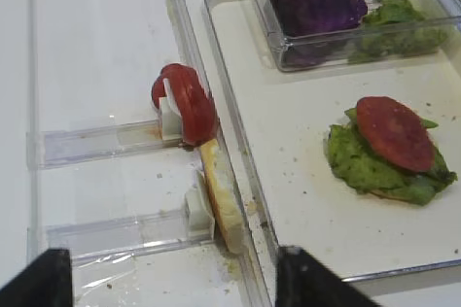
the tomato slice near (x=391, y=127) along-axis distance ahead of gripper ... 29.0 cm
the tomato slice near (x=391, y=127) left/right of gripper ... right
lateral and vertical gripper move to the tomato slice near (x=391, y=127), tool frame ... 19.0 cm right and 4.5 cm down
